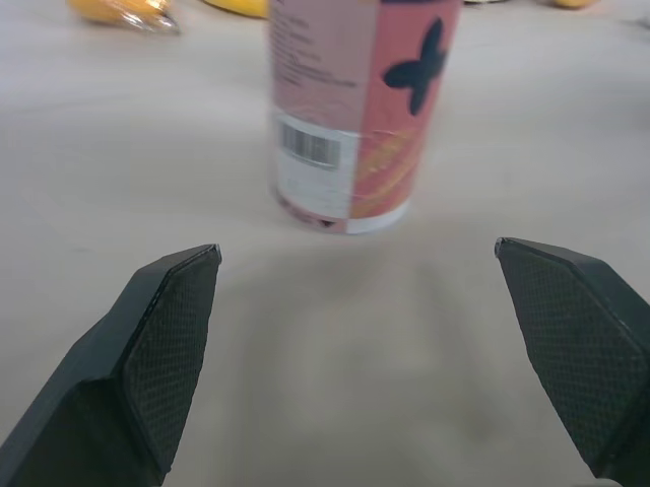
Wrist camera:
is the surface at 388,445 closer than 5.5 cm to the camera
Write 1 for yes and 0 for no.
0
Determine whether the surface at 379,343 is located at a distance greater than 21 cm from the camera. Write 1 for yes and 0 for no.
0
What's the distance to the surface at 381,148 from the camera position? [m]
0.142 m.
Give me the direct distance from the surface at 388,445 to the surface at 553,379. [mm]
44 mm.
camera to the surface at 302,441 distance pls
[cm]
9.8 cm.
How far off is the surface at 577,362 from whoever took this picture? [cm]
7.1 cm.
